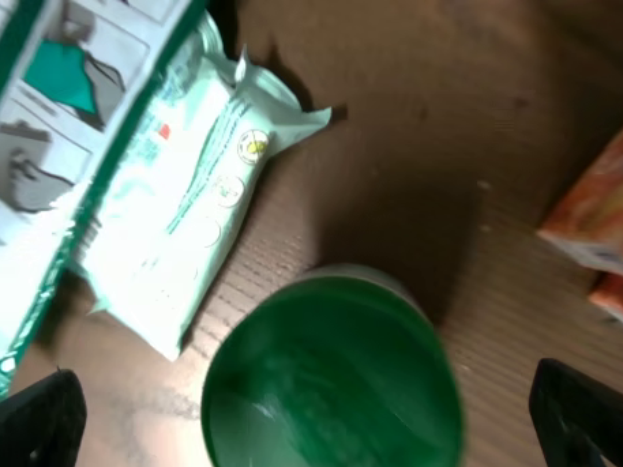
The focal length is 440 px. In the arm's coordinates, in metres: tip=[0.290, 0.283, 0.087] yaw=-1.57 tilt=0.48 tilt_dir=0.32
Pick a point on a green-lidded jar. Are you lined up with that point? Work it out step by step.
Green-lidded jar: at (331, 402)
Going straight down, the gripper lands at: (305, 388)
Offset right in the picture ≈ 0.007 m
Offset up in the picture ≈ -0.003 m
Picture right, in the arm's axes = (cos(yaw), sin(yaw)) = (cos(-1.57), sin(-1.57)) = (0.001, -1.000)
Picture up, in the arm's axes = (-sin(yaw), cos(yaw)) = (1.000, 0.001)
Move = offset right × picture right + offset up × picture up = 0.007 × (0.001, -1.000) + (-0.003) × (1.000, 0.001) = (-0.003, -0.007) m
Target = tip + move = (0.290, 0.283) + (-0.003, -0.007) = (0.287, 0.276) m
Distance to move = √((-0.003)² + (-0.007)²) = 0.008 m
Lined up (within 0.02 m)? 0.008 < 0.02, so yes
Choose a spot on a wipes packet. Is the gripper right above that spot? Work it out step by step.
Wipes packet: at (225, 117)
Going straight down, the gripper lands at: (305, 388)
Offset right in the picture ≈ -0.038 m
Offset up in the picture ≈ 0.083 m
Picture right, in the arm's axes = (cos(yaw), sin(yaw)) = (cos(-1.57), sin(-1.57)) = (0.001, -1.000)
Picture up, in the arm's axes = (-sin(yaw), cos(yaw)) = (1.000, 0.001)
Move = offset right × picture right + offset up × picture up = -0.038 × (0.001, -1.000) + 0.083 × (1.000, 0.001) = (0.083, 0.038) m
Target = tip + move = (0.290, 0.283) + (0.083, 0.038) = (0.373, 0.321) m
Distance to move = √(0.083² + 0.038²) = 0.091 m
Lined up (within 0.02 m)? 0.091 ≥ 0.02, so no
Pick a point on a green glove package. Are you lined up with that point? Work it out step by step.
Green glove package: at (22, 86)
Going straight down, the gripper lands at: (305, 388)
Offset right in the picture ≈ -0.129 m
Offset up in the picture ≈ 0.101 m
Picture right, in the arm's axes = (cos(yaw), sin(yaw)) = (cos(-1.57), sin(-1.57)) = (0.001, -1.000)
Picture up, in the arm's axes = (-sin(yaw), cos(yaw)) = (1.000, 0.001)
Move = offset right × picture right + offset up × picture up = -0.129 × (0.001, -1.000) + 0.101 × (1.000, 0.001) = (0.101, 0.129) m
Target = tip + move = (0.290, 0.283) + (0.101, 0.129) = (0.391, 0.412) m
Distance to move = √(0.101² + 0.129²) = 0.164 m
Lined up (within 0.02 m)? 0.164 ≥ 0.02, so no
